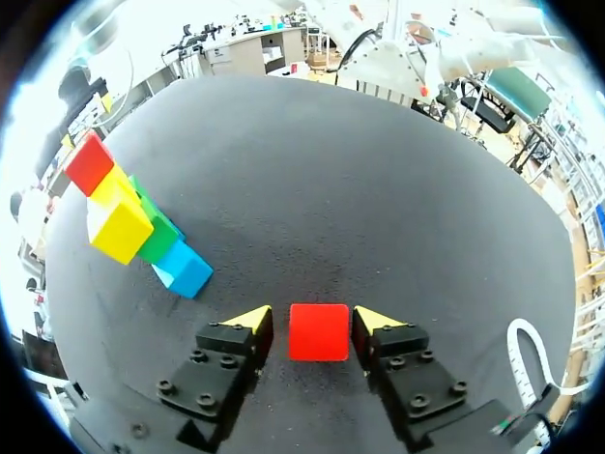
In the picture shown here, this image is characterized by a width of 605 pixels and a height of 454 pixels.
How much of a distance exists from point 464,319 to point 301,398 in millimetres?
131

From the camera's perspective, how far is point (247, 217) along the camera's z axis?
0.165 m

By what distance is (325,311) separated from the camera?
3.83 inches

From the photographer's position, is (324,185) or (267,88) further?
(267,88)

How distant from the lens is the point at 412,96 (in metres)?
0.411

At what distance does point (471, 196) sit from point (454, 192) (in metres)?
0.025

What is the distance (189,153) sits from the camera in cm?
22.4

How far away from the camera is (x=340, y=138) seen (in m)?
0.210

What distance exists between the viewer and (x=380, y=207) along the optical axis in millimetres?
161

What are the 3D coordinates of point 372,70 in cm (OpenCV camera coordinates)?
(18.9, -44.0, 42.1)

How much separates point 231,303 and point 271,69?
2.481m

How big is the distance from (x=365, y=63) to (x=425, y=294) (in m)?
0.593

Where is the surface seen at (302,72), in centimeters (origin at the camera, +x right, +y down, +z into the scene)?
(-2.8, -171.4, 178.9)

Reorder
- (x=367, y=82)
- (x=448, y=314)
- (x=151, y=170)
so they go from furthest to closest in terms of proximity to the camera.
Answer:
(x=367, y=82)
(x=151, y=170)
(x=448, y=314)

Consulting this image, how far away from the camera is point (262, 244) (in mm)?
152

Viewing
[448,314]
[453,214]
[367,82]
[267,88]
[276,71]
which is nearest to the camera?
[448,314]

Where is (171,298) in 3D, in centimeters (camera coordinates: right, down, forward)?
(-10.7, 5.7, 13.3)

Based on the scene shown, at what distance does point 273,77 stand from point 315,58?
3.007 metres

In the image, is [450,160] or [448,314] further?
[450,160]

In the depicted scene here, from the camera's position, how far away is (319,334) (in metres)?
0.091

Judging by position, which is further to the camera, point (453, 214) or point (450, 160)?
point (450, 160)

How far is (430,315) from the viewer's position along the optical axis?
11.3 cm

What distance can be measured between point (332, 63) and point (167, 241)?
11.380ft
